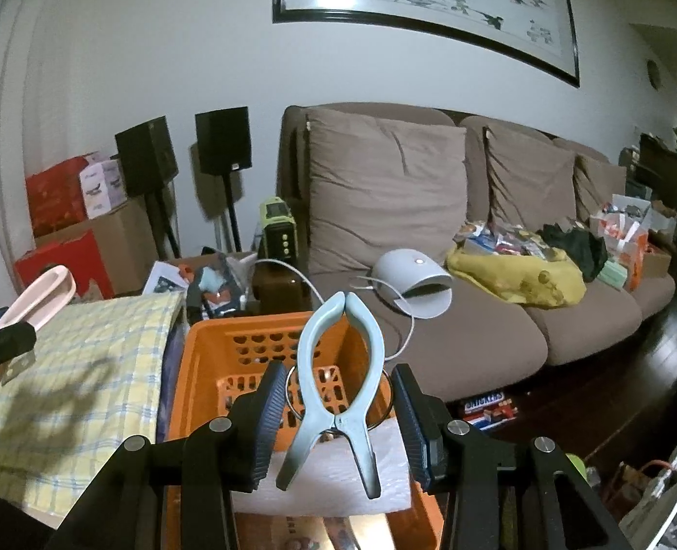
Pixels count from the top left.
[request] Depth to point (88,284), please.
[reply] 64.5 cm.
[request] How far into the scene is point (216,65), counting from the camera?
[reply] 85.8 cm.
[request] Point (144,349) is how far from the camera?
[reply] 31.1 cm.
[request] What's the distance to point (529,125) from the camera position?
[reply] 116.7 cm.
